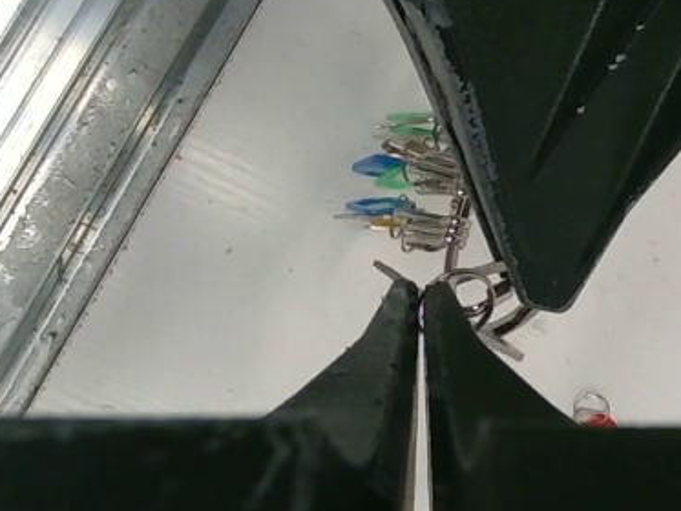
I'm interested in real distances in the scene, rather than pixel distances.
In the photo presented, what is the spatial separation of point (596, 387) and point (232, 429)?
1.260 ft

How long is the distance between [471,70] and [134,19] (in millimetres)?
231

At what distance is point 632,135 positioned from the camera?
0.13m

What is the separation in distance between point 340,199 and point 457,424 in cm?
26.7

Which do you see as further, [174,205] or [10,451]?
[174,205]

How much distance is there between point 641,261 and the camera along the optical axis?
0.38 m

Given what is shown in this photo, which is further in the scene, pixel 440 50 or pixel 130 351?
pixel 130 351

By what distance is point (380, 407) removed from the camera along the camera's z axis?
0.08 m

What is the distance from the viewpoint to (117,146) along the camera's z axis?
31.7 centimetres

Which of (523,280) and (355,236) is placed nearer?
(523,280)

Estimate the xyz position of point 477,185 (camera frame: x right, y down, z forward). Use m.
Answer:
(0.027, -0.014, 0.139)

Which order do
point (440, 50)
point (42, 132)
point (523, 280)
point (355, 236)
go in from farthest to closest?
point (355, 236) → point (42, 132) → point (523, 280) → point (440, 50)

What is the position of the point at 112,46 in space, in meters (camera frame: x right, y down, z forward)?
(-0.097, -0.090, 0.312)

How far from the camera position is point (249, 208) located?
0.33 metres

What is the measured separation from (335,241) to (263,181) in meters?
0.04

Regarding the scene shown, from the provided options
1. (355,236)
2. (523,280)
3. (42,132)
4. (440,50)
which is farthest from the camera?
(355,236)

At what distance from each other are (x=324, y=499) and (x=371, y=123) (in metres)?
0.31

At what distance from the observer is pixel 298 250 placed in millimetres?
337

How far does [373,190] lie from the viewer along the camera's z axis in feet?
1.12

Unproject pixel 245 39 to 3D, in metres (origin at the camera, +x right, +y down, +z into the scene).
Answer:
(-0.042, -0.097, 0.322)

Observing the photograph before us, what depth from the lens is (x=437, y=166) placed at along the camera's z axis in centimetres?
34.2

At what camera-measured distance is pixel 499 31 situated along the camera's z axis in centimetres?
12.0

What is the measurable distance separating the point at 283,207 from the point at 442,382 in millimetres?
248
